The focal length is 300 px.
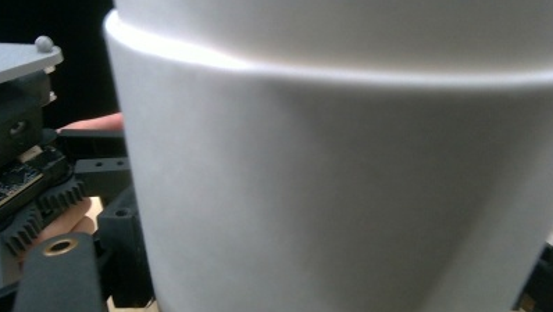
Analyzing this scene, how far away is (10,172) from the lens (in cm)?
13.2

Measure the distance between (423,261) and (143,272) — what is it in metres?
0.07

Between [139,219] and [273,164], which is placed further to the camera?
[139,219]

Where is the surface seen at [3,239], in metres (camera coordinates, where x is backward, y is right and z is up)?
(-0.121, -0.111, -0.034)

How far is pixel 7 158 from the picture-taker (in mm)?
130

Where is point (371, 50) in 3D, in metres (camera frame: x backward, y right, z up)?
(-0.043, 0.014, 0.015)

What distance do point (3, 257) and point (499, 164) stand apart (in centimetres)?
15.9

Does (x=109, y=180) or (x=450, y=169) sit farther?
(x=109, y=180)

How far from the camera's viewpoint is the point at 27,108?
12.5 centimetres

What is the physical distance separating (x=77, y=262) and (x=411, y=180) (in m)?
0.07

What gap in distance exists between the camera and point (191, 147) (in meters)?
0.05

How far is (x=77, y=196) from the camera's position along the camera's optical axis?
0.491 ft

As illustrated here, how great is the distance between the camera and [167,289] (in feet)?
0.24

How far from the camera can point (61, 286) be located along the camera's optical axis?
5.9 centimetres

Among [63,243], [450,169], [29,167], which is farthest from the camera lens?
[29,167]

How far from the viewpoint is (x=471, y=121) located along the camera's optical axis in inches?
1.69

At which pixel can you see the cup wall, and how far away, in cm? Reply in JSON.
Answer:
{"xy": [341, 180], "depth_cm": 4.6}
